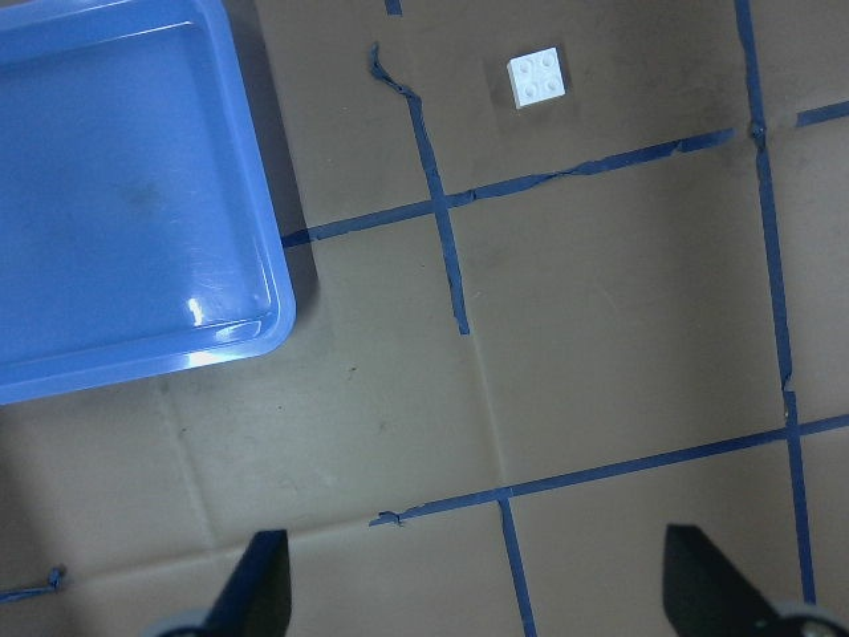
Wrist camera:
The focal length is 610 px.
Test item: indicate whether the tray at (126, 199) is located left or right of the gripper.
I'd say left.
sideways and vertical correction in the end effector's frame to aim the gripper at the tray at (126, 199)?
Go 23.8 centimeters left and 11.9 centimeters up.
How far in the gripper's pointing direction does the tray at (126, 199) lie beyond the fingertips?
The tray at (126, 199) is 31.0 centimeters ahead.
